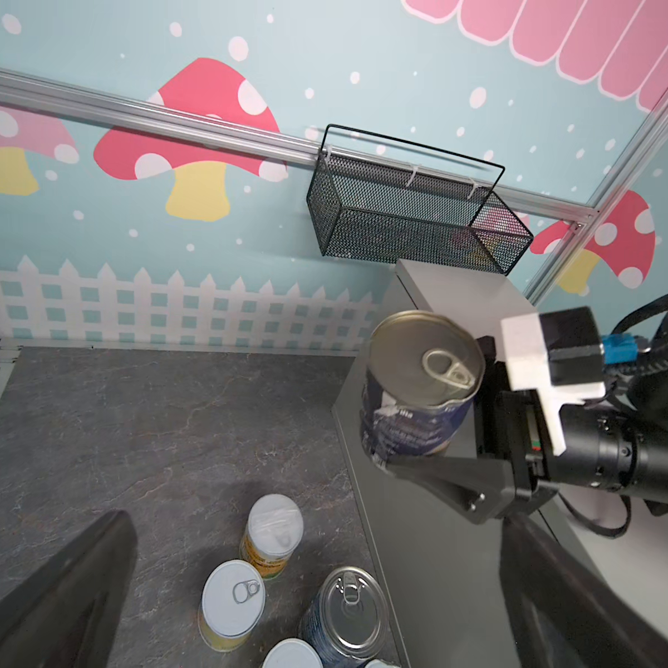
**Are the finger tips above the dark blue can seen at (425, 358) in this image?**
no

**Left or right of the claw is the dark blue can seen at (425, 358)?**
right

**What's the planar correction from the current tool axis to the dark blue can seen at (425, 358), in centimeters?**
7 to the right, then 4 down

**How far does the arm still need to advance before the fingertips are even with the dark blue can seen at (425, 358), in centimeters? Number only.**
14

